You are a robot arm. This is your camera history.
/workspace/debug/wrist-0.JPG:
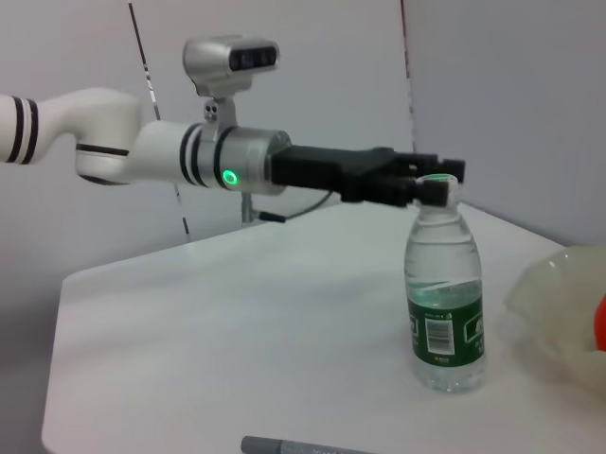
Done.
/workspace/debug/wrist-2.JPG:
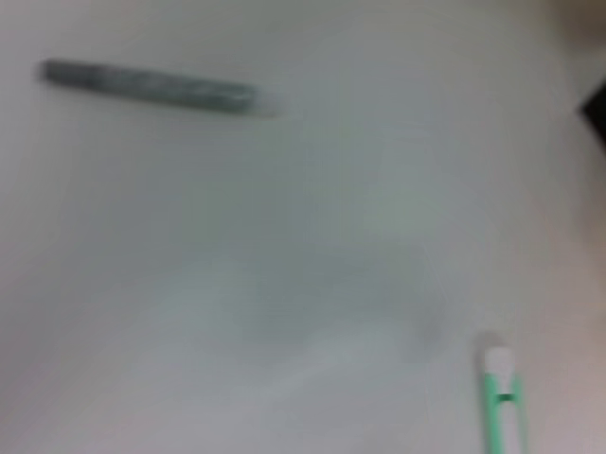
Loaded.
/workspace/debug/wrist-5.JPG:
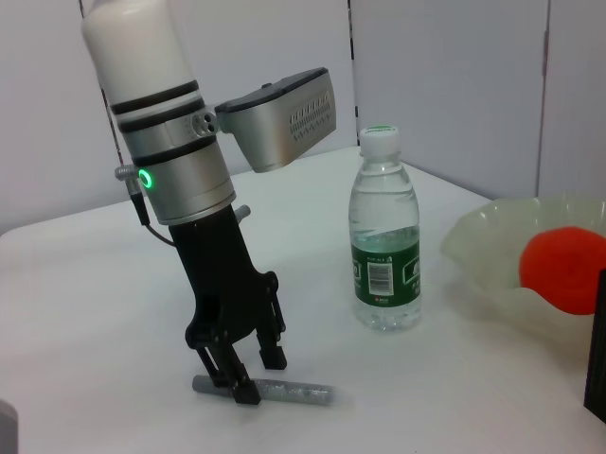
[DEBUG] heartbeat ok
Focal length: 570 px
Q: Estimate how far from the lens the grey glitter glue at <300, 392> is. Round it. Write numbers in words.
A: forty-four centimetres
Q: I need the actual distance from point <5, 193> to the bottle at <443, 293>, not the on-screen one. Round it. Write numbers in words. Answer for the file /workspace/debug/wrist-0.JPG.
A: sixty-four centimetres
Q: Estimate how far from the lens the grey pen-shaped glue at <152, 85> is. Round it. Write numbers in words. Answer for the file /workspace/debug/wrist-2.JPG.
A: thirty centimetres
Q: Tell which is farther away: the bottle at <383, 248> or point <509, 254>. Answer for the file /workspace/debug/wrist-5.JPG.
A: point <509, 254>
